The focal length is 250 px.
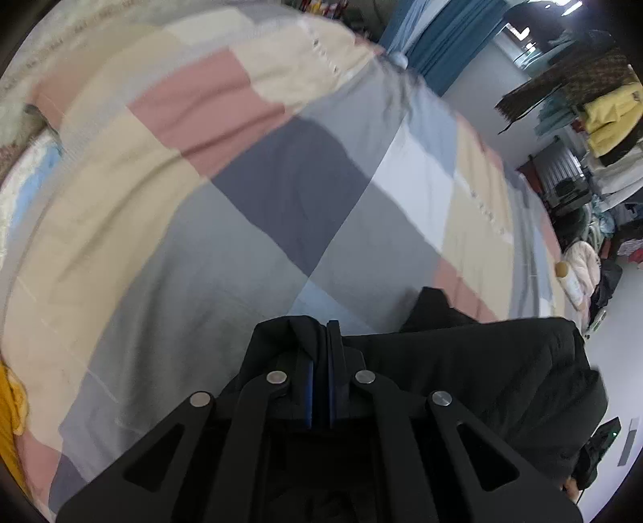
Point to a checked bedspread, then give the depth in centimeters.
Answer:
(281, 193), 25.3 centimeters

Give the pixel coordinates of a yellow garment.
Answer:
[610, 117]

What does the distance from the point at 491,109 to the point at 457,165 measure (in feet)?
5.536

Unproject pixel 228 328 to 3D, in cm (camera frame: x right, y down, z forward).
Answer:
(-7.5, 5.3, 19.2)

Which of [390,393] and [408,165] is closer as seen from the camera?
[390,393]

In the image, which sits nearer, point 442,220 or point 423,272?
point 423,272

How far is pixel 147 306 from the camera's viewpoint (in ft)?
0.561

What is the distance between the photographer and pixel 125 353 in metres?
0.152

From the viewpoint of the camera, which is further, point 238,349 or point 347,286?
point 347,286

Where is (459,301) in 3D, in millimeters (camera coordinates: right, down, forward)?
(212, 54, 328)

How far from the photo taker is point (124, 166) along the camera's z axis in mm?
179

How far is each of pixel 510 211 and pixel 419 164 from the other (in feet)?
1.071

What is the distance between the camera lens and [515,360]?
0.128 meters

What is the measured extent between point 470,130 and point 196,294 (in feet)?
2.420

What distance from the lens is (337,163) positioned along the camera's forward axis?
0.298 m

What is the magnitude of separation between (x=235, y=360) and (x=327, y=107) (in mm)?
360

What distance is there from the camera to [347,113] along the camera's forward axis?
337 mm

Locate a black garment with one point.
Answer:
(474, 374)

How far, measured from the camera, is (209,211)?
0.709 feet

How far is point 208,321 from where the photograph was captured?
0.613 ft
